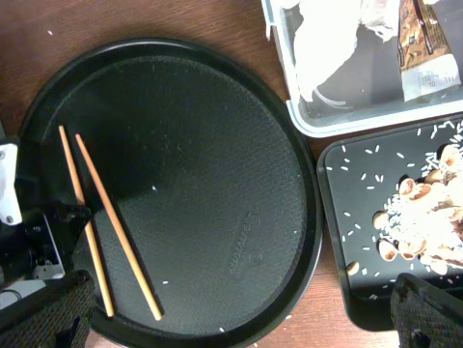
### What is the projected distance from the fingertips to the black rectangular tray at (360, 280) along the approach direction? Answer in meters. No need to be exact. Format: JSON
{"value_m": 0.18}

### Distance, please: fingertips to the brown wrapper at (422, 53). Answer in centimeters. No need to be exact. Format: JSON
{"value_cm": 21}

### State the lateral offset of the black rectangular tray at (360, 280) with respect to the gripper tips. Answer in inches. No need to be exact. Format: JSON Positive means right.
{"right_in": 5}

